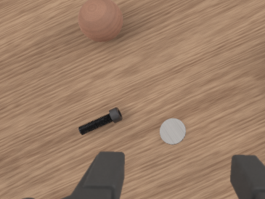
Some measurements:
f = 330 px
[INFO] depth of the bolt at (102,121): 28 cm
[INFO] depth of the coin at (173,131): 27 cm
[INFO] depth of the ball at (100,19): 28 cm
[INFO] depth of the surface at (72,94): 31 cm
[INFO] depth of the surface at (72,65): 32 cm
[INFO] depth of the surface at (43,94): 32 cm
